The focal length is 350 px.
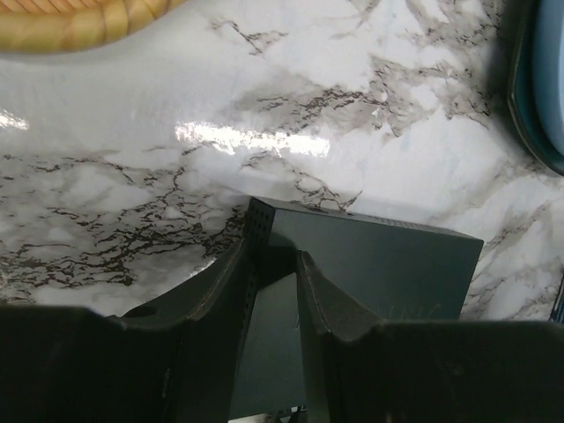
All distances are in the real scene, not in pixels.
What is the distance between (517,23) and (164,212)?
0.253 metres

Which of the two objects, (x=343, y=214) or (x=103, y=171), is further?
(x=343, y=214)

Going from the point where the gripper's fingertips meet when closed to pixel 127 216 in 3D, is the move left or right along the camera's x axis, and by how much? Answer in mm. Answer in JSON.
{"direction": "left", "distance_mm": 56}

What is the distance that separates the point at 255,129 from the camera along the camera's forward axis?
154mm

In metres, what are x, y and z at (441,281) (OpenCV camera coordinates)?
(0.095, 0.040, 0.208)

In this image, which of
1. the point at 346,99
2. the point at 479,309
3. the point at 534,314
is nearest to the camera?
the point at 346,99

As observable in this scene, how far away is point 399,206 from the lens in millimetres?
212

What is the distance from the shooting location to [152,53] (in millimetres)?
127

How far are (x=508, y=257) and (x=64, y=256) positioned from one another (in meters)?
0.322

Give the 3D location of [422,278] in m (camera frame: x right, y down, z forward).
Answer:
(0.080, 0.036, 0.198)

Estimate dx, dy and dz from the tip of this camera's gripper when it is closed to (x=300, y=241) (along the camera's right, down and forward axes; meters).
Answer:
(0.014, -0.007, 0.001)

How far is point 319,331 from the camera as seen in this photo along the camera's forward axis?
0.066m

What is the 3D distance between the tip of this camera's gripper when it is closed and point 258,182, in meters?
0.037

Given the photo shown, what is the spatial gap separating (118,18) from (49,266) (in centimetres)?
9.0

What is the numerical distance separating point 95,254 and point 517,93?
245 mm

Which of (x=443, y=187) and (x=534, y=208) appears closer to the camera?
(x=443, y=187)

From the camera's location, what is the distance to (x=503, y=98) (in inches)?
9.37

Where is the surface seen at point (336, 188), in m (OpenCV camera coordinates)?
(0.028, -0.015, 0.184)

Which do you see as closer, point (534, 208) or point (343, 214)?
point (343, 214)

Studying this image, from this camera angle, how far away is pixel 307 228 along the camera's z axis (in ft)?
0.492

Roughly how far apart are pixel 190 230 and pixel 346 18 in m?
0.123

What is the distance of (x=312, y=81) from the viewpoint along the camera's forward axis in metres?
0.162

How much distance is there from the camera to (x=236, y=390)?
152 mm

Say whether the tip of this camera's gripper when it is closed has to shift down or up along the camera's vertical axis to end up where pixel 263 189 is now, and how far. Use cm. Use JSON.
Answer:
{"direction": "up", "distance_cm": 3.1}

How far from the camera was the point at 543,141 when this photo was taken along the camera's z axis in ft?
0.785

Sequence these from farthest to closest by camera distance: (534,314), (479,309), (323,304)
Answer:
(534,314)
(479,309)
(323,304)

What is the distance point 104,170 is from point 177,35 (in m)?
0.058
